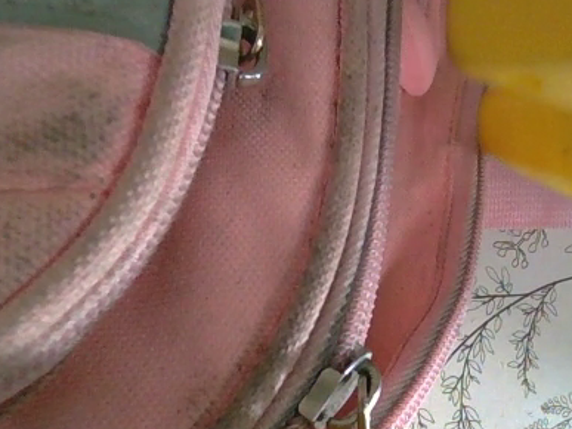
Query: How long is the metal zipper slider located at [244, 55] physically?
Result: 1.4 cm.
